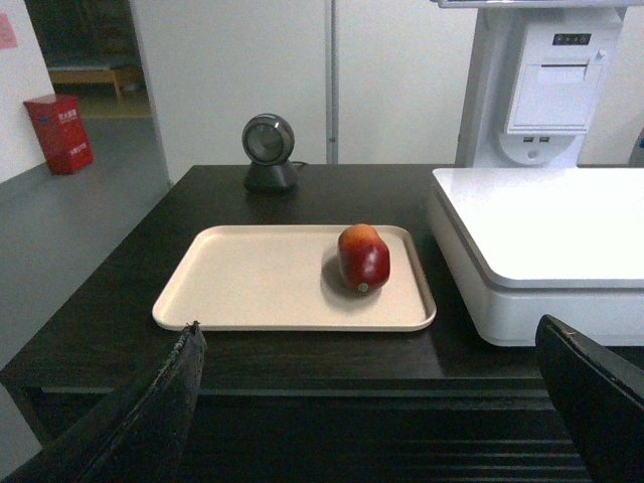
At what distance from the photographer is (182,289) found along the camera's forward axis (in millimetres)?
479

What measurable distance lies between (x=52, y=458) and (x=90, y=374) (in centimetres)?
37.0

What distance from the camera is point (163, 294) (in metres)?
0.45

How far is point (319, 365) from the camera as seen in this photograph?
0.38 meters

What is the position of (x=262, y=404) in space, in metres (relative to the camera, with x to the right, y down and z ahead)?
(-0.066, 0.145, 0.378)

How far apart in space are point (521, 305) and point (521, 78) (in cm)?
36.2

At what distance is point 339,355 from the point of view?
0.39 m

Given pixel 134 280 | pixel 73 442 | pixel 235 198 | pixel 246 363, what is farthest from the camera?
pixel 235 198

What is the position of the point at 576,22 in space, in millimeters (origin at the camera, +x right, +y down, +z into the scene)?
(318, -297, 526)

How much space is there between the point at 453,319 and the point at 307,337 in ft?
0.51

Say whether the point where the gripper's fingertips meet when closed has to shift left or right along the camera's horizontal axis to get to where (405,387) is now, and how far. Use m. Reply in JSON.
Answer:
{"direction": "right", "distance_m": 0.058}

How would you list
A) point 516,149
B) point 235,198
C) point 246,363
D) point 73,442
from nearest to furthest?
point 73,442
point 246,363
point 516,149
point 235,198

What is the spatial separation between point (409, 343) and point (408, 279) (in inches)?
4.15

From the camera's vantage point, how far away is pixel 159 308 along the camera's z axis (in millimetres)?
437

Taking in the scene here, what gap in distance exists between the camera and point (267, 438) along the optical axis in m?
0.39

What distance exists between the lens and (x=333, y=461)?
0.41 m

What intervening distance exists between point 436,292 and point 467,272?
0.07m

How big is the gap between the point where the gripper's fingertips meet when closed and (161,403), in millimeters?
48

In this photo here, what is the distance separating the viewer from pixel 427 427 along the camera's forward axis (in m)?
0.38

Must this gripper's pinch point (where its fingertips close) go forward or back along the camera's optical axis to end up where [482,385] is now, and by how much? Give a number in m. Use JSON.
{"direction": "forward", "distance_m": 0.267}

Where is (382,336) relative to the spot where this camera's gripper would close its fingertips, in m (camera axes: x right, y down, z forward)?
(0.043, 0.066, 0.313)

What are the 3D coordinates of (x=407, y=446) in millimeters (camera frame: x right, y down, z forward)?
(73, 193, 392)

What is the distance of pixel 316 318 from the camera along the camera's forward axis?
1.421 ft

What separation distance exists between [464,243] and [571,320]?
123mm

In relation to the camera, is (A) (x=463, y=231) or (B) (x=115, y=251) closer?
(A) (x=463, y=231)

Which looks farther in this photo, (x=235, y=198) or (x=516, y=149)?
(x=235, y=198)

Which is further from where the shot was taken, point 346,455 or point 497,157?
point 497,157
